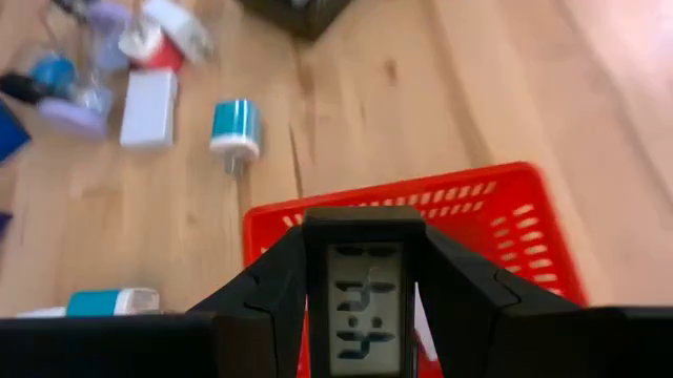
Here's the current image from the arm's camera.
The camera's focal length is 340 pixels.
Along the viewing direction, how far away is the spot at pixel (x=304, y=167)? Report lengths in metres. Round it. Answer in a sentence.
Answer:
The spot at pixel (x=304, y=167) is at a depth of 0.25 metres.
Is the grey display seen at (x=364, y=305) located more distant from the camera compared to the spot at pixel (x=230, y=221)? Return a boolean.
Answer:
False
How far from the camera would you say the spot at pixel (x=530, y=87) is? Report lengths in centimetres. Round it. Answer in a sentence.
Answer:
In camera coordinates, the spot at pixel (x=530, y=87) has a depth of 25 centimetres.
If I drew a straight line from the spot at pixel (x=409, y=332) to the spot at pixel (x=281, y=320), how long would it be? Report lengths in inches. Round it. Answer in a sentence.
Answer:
Taking depth into account, the spot at pixel (x=409, y=332) and the spot at pixel (x=281, y=320) are 2 inches apart.
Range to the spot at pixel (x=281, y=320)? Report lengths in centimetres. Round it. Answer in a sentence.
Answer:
The spot at pixel (x=281, y=320) is at a depth of 7 centimetres.
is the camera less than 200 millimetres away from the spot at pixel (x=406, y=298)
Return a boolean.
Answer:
True
